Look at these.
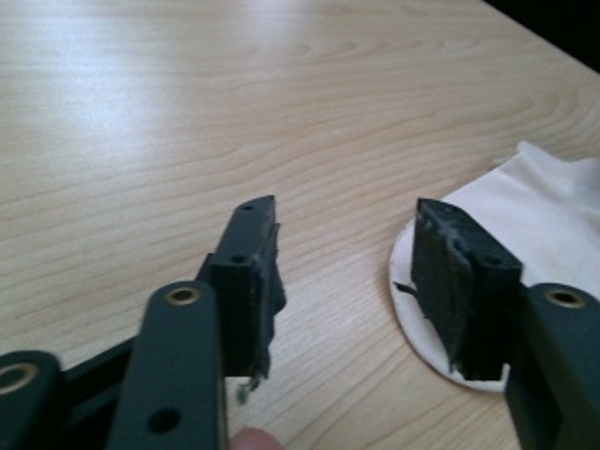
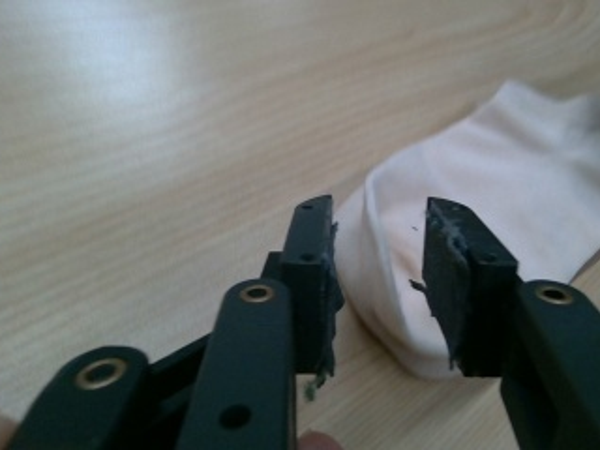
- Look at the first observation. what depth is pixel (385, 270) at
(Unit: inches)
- 6.7 inches
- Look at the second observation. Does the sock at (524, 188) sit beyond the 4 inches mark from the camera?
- yes
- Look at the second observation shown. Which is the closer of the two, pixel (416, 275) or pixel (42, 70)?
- pixel (416, 275)
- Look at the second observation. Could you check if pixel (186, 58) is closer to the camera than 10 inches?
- yes
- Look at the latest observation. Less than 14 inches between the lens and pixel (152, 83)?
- yes
